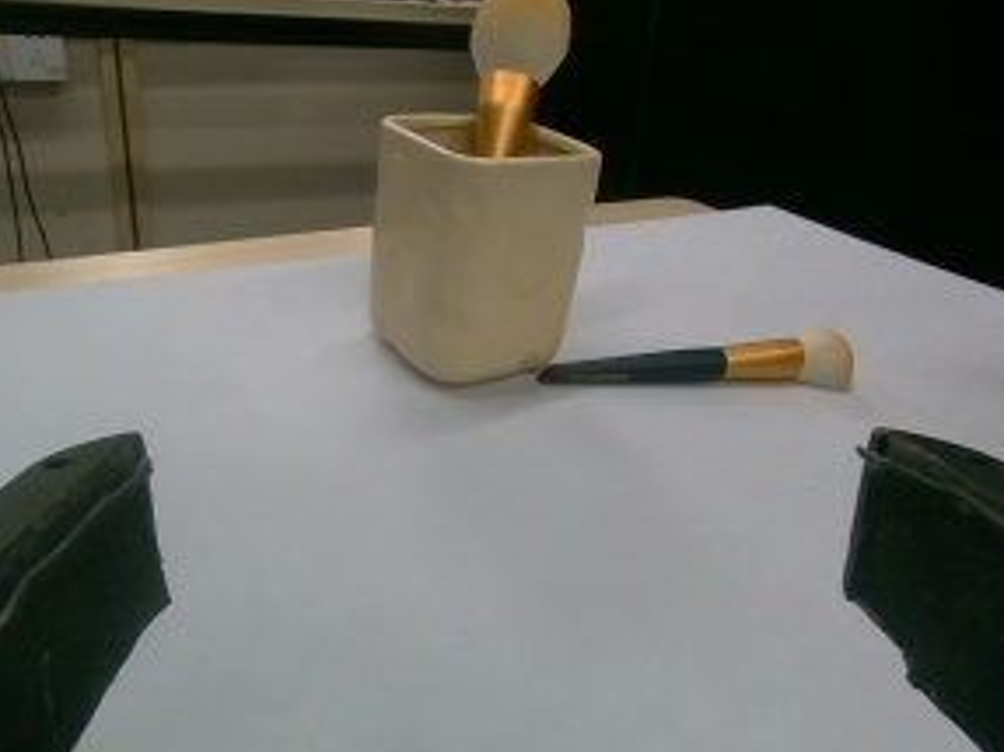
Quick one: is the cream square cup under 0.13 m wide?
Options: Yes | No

Yes

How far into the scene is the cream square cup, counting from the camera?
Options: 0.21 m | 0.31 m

0.31 m

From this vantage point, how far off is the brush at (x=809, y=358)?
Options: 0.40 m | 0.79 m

0.40 m

